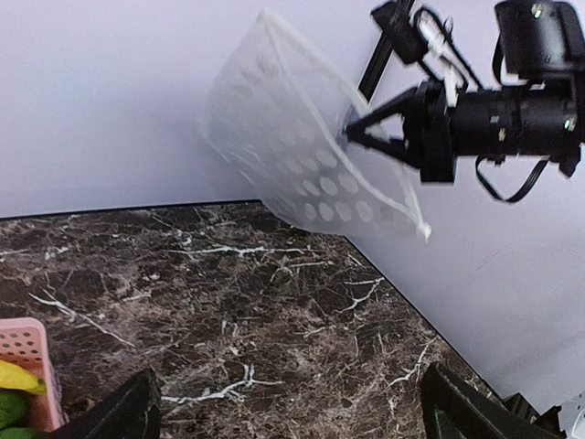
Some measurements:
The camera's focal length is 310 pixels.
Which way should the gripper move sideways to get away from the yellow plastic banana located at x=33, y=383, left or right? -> right
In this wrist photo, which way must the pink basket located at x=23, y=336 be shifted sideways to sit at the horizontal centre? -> right
